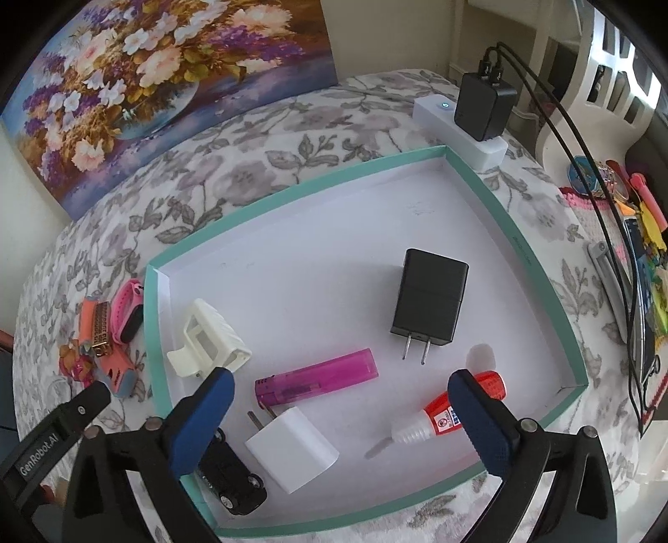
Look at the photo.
the white power strip @ (456, 132) depth (from camera)	8.0 inches
the black adapter @ (482, 104) depth (from camera)	6.1 inches
the point at (165, 136) depth (from camera)	11.2 inches
the teal-rimmed tray @ (521, 242) depth (from camera)	6.1 inches
